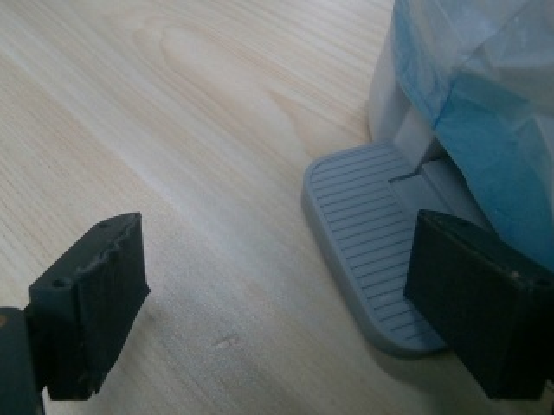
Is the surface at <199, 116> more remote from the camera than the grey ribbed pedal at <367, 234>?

yes

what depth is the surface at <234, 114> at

0.156 metres

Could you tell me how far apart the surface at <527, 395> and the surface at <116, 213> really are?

0.116 metres

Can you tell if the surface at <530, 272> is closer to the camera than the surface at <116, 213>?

yes

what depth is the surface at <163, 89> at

0.161 metres

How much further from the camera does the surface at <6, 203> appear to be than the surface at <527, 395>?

0.052 metres

